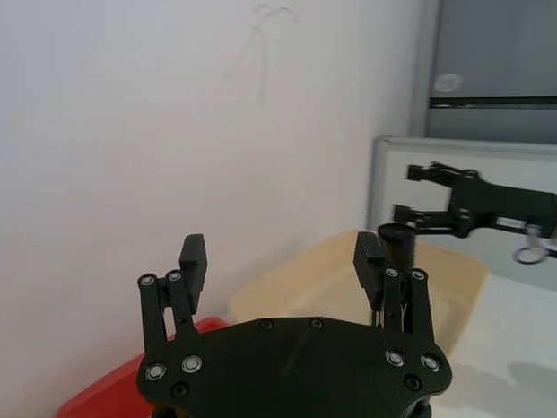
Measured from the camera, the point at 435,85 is 1.03 meters away.
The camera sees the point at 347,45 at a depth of 0.70 meters.
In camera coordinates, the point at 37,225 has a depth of 0.33 meters.
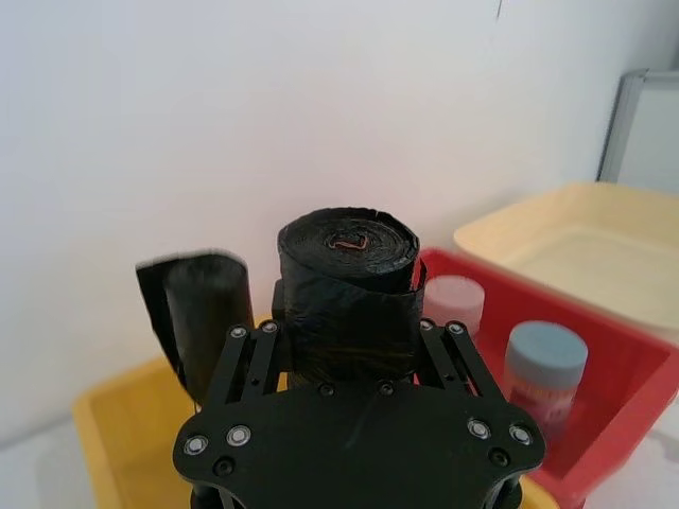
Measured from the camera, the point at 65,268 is 0.32 meters away.
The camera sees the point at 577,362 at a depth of 0.27 meters.
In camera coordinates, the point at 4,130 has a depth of 0.27 meters.
